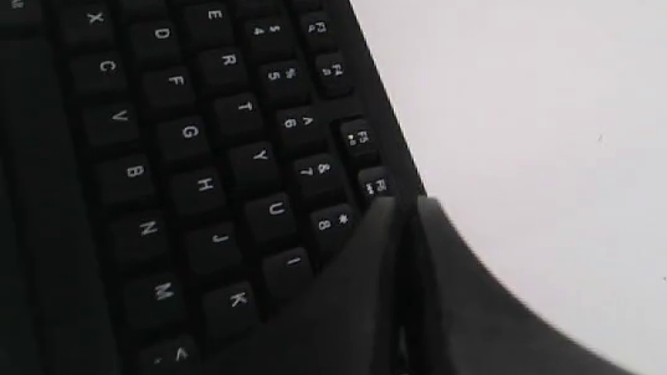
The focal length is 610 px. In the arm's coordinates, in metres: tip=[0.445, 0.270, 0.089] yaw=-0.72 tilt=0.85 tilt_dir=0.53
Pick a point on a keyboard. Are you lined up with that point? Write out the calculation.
Keyboard: at (203, 139)
Going straight down, the gripper lands at: (290, 323)
Error right in the image ~ -0.038 m
Error up in the image ~ 0.053 m
Image right, in the arm's axes = (cos(yaw), sin(yaw)) = (cos(-0.72), sin(-0.72)) = (0.752, -0.659)
Image up, in the arm's axes = (-sin(yaw), cos(yaw)) = (0.659, 0.752)
Move = error right * image right + error up * image up = -0.038 * (0.752, -0.659) + 0.053 * (0.659, 0.752) = (0.006, 0.065) m
Goal = tip + move = (0.445, 0.270) + (0.006, 0.065) = (0.451, 0.335) m
Distance to move = sqrt(0.006**2 + 0.065**2) = 0.065 m
Lined up (within 0.02 m)? 0.065 >= 0.02, so no
